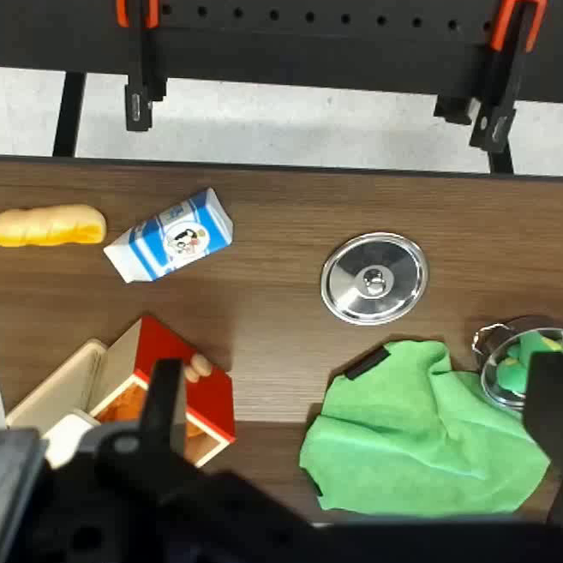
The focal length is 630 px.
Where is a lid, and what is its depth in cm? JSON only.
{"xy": [375, 268], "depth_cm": 57.0}
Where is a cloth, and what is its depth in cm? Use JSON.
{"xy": [413, 451], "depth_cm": 67.2}
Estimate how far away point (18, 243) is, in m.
0.54
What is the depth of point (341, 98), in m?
1.12
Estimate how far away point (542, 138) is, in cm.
118.0
